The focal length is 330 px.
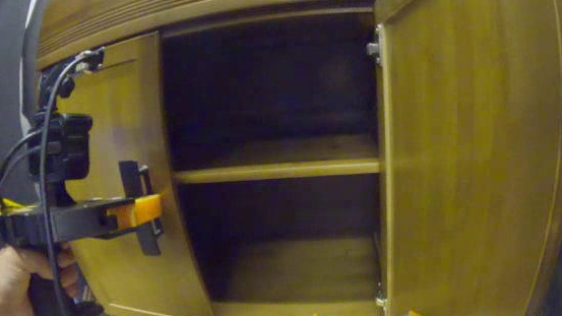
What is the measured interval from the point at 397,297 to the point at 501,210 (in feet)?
0.89

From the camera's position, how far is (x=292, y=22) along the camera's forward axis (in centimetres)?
39.6

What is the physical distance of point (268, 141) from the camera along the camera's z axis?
0.65 m

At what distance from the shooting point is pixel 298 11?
34.8 centimetres

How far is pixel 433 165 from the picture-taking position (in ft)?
0.70

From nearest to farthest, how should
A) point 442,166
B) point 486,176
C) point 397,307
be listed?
point 486,176
point 442,166
point 397,307

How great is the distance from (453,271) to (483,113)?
12.0cm

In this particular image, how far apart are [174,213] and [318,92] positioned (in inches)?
15.50

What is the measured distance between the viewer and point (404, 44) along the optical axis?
254 mm

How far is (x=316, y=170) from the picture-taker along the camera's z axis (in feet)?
1.29

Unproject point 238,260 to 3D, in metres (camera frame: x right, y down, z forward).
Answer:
(-0.104, 0.254, 0.694)

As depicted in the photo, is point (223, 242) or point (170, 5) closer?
point (170, 5)

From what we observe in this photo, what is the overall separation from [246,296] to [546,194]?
0.56 meters

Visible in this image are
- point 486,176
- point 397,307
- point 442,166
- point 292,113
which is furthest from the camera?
point 292,113

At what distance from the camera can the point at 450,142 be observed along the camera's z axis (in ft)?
0.59

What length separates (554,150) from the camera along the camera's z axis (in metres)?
0.08

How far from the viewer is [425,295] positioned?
0.23 m

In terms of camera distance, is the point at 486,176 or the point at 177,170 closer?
the point at 486,176

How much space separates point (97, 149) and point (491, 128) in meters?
0.47

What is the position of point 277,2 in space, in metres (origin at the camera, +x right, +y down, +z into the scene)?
(-0.015, -0.204, 0.342)

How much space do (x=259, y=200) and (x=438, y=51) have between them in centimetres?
62.8

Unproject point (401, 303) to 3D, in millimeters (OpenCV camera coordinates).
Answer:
(132, 189, 319)

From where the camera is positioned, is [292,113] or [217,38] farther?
[292,113]
